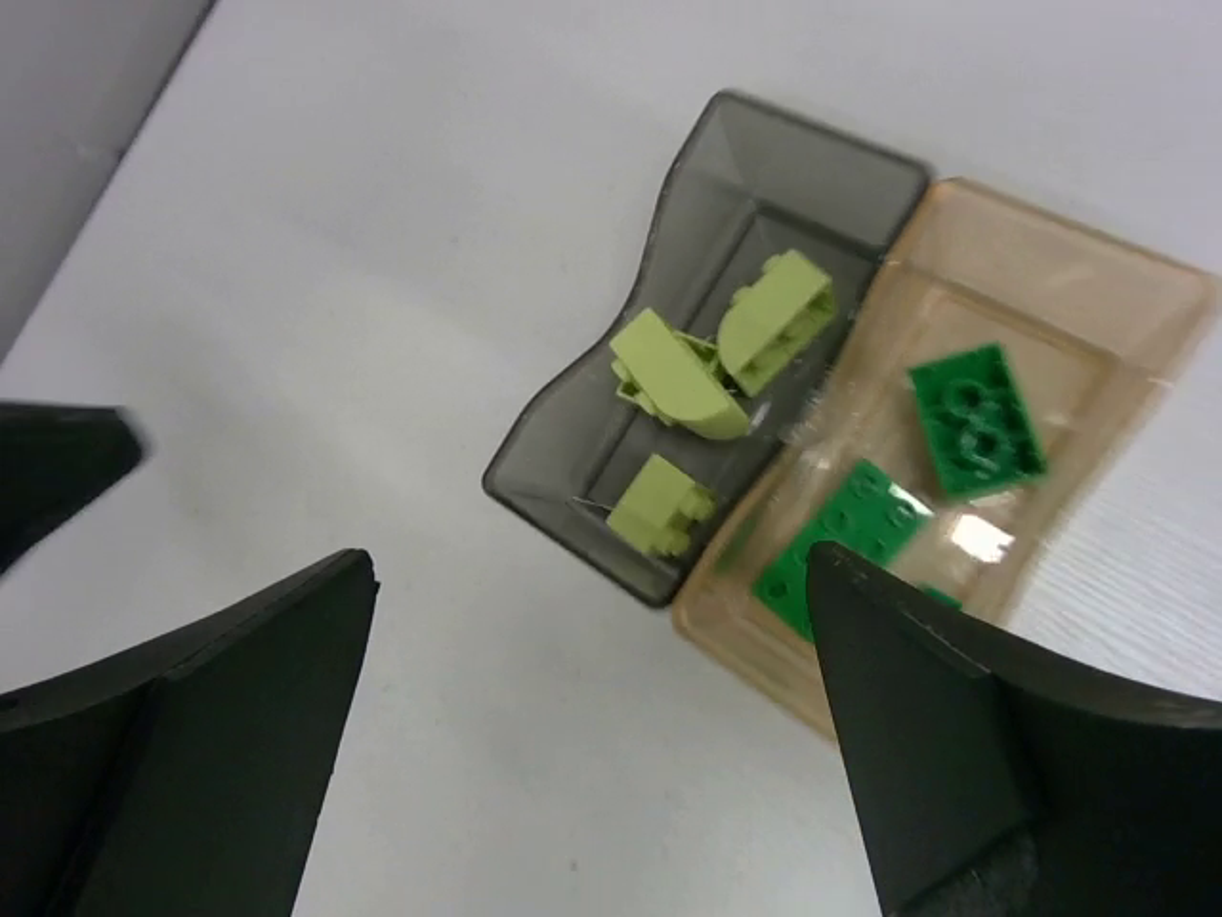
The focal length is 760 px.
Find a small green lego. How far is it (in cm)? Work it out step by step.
Position in the image: (778, 314)
Endpoints: (724, 366), (820, 270)
Apparent size = sqrt((820 - 724)^2 + (366 - 270)^2) = 136 px
Actual size ≈ 4.7 cm
Depth = focal length * actual size / apparent size = 760 * 4.7 / 136 = 26.3 cm
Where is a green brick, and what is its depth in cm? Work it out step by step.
Position in the image: (978, 428)
Endpoints: (956, 356), (998, 489)
Apparent size = sqrt((998 - 956)^2 + (489 - 356)^2) = 139 px
Actual size ≈ 4.7 cm
Depth = focal length * actual size / apparent size = 760 * 4.7 / 139 = 25.7 cm
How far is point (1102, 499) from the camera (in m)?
0.251
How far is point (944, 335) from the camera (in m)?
0.275
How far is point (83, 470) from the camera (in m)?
0.146
